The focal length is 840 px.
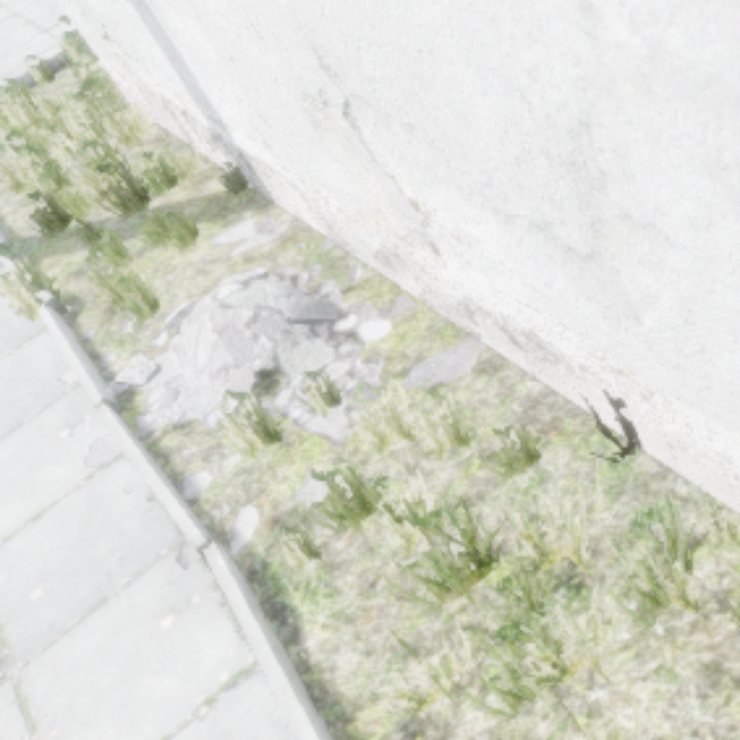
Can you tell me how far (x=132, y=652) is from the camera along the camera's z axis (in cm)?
406

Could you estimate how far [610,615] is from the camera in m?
3.00

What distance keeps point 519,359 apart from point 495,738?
1.94 meters

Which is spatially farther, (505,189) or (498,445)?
(498,445)

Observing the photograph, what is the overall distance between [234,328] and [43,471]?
4.76 ft

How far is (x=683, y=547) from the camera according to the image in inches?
114

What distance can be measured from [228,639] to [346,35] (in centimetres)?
255

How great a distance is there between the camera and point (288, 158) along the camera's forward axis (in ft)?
18.1

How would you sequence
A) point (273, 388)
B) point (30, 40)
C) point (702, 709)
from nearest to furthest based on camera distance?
point (702, 709) < point (273, 388) < point (30, 40)

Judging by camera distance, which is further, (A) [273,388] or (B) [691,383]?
(A) [273,388]

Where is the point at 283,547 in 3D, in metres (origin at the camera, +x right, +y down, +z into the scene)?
(-0.36, 0.81, 3.83)

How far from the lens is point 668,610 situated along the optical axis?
2899 mm

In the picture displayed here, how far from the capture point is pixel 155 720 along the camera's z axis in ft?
12.1

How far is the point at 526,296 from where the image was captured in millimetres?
3550

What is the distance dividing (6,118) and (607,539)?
9.54m

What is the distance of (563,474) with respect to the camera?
361 centimetres

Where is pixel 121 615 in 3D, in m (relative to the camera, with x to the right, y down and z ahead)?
(-1.15, 1.22, 4.28)

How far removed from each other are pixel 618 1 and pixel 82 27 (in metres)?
7.97

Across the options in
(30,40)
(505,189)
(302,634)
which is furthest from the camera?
(30,40)

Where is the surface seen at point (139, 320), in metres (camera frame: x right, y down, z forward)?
(-1.47, -0.28, 6.26)

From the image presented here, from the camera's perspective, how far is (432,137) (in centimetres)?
335

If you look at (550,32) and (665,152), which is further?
(550,32)

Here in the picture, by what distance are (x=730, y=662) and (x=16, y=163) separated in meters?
8.26
